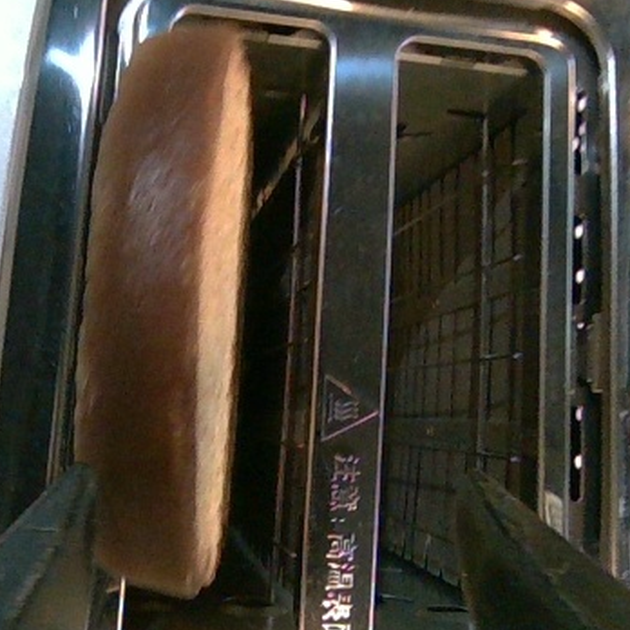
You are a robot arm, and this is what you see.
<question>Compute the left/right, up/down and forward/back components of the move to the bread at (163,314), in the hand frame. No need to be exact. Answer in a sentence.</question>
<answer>To land the fingertips on the bread at (163,314), translate the gripper 1 inch to the left, 1 inch up and 1 inch forward.</answer>
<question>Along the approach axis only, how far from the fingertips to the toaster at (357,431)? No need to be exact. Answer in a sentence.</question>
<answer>Depth-wise, along the approach, the toaster at (357,431) lies in front of the fingers by 2 inches.</answer>
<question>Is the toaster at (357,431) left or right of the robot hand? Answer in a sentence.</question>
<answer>Relative to the end effector, the toaster at (357,431) falls on the right.</answer>
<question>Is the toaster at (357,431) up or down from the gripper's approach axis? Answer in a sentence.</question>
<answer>For pointing at the toaster at (357,431), the required vertical shift in the gripper's frame is down.</answer>
